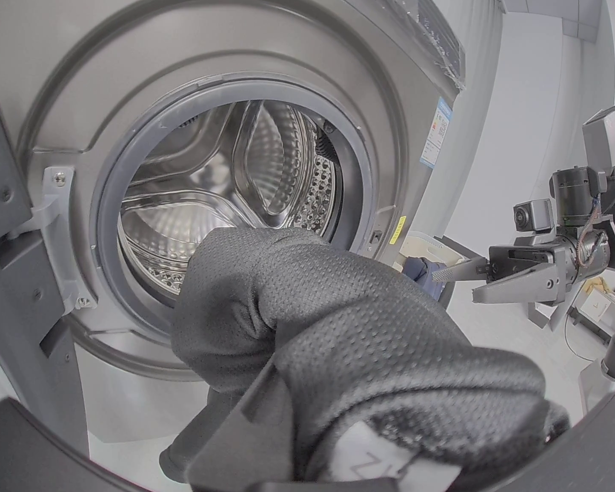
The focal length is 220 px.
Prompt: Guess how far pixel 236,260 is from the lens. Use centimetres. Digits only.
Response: 11

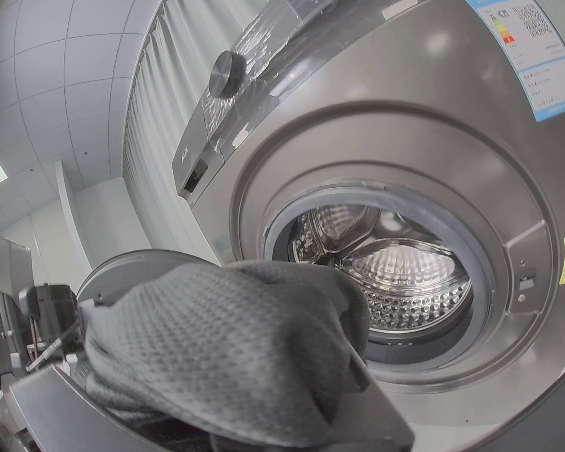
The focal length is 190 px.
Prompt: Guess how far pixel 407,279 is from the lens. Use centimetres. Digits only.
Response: 43

